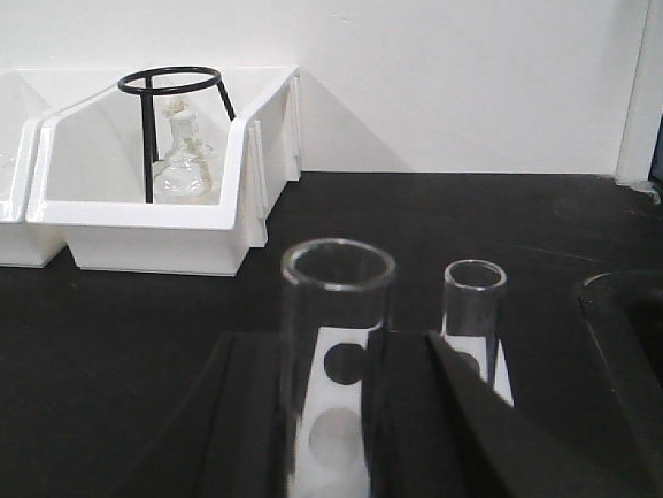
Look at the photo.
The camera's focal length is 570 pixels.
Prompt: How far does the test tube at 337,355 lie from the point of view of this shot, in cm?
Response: About 9.3 centimetres

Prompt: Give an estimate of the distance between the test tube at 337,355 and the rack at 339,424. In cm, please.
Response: About 1.1 centimetres

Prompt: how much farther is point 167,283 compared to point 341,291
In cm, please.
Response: About 33.2 centimetres

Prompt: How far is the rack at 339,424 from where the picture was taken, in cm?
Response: About 9.4 centimetres

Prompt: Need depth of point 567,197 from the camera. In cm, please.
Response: About 52.3 centimetres

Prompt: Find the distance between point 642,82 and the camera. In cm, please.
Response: About 50.8 centimetres

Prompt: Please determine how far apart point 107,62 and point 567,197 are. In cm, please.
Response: About 47.2 centimetres

